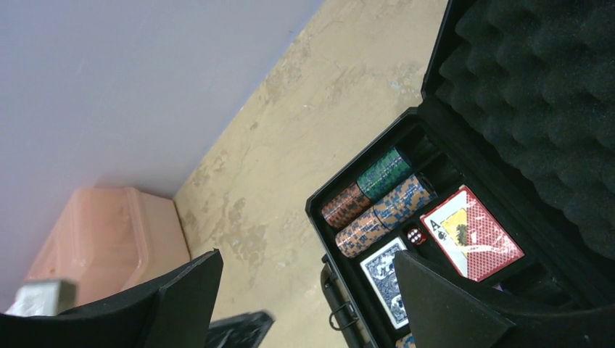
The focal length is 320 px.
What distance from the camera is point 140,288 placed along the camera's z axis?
3.56 inches

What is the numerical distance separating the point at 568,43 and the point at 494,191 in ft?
0.47

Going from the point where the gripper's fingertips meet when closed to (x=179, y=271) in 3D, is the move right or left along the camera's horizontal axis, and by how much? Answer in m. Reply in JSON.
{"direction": "left", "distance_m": 0.044}

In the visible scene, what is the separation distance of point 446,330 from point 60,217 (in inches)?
33.04

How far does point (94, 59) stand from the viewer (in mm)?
507

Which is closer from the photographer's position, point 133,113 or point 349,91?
point 349,91

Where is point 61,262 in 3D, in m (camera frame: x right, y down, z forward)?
(-0.478, 0.160, 0.590)

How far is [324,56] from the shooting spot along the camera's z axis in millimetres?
569

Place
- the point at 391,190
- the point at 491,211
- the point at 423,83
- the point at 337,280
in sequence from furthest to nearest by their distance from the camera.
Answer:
the point at 337,280
the point at 391,190
the point at 423,83
the point at 491,211

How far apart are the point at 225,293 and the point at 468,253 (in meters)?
0.46

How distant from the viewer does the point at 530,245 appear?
0.30m

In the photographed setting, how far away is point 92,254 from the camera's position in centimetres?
55.3

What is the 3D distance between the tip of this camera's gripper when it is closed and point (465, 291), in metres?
0.07

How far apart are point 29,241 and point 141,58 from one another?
0.51m

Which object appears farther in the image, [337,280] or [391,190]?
[337,280]

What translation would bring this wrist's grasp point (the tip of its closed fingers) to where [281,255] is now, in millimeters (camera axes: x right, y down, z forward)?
(-52, 98, 398)

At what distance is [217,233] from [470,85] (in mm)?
543

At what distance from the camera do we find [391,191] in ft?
1.35

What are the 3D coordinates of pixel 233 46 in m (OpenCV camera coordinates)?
(-0.150, -0.250, 0.594)

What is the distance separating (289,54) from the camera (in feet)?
2.06

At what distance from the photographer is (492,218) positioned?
335 millimetres

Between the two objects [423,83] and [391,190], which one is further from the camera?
[391,190]

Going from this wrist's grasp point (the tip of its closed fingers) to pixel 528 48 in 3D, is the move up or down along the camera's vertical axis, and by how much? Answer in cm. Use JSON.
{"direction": "up", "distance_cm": 14.0}

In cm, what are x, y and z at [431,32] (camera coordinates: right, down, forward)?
(17.0, -20.8, 44.8)

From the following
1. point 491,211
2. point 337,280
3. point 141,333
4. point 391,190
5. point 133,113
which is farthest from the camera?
point 133,113

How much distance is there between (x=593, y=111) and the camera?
227 millimetres

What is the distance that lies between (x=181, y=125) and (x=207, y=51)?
6.73 inches
